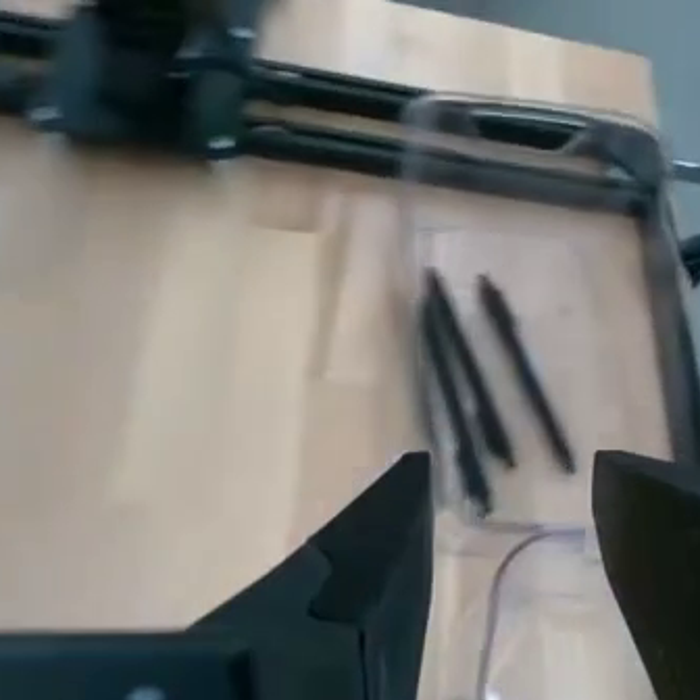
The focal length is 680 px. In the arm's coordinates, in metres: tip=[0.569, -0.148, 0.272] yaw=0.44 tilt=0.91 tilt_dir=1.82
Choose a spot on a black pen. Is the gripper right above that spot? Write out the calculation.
Black pen: at (490, 298)
Spot straight below the gripper: (347, 678)
Gap right in the picture ≈ 0.078 m
Gap up in the picture ≈ 0.239 m
Picture right, in the arm's axes = (cos(yaw), sin(yaw)) = (cos(0.44), sin(0.44)) = (0.905, 0.426)
Picture up, in the arm's axes = (-sin(yaw), cos(yaw)) = (-0.426, 0.905)
Move = gap right × picture right + gap up × picture up = 0.078 × (0.905, 0.426) + 0.239 × (-0.426, 0.905) = (-0.031, 0.250) m
Goal = tip + move = (0.569, -0.148) + (-0.031, 0.250) = (0.538, 0.102) m
Length of the move = √((-0.031)² + 0.250²) = 0.252 m
Lined up (within 0.02 m)? 0.252 ≥ 0.02, so no
